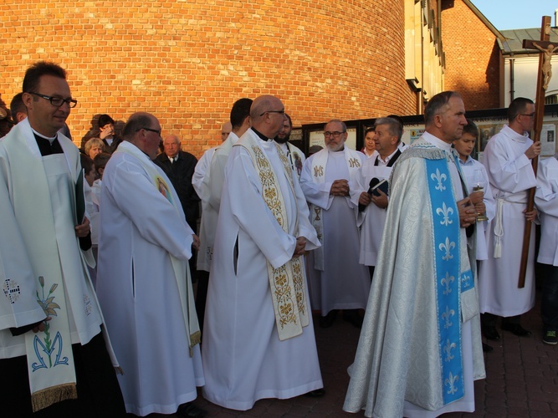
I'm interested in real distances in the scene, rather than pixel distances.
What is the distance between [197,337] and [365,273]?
2.69m

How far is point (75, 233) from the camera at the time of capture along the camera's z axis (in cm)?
313

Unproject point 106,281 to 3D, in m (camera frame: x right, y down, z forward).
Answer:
(-1.22, 0.51, 3.83)

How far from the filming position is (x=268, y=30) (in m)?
10.2

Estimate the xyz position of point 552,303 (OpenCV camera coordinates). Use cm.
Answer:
(277, 95, 537)

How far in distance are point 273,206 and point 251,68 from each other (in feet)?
21.6

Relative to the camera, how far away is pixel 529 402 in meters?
4.03

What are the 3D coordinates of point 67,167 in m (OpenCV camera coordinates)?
(-1.23, -0.24, 3.13)

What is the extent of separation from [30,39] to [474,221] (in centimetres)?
836

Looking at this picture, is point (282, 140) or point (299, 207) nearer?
point (299, 207)

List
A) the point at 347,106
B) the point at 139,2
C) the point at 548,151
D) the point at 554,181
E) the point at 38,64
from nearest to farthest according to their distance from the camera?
the point at 38,64, the point at 554,181, the point at 548,151, the point at 139,2, the point at 347,106

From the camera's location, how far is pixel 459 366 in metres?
3.52

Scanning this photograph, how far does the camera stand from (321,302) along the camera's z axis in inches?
243

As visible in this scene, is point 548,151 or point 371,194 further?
point 548,151

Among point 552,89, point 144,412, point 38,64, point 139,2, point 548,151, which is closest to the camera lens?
point 38,64

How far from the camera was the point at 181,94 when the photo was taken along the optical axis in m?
9.55

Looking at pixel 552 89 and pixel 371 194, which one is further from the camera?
pixel 552 89

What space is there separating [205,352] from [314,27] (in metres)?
8.22

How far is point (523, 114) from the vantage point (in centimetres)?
543

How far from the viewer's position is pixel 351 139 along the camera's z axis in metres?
8.78

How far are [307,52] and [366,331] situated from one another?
27.1 feet

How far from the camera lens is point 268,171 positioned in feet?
13.4

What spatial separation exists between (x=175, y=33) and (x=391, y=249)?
24.0ft
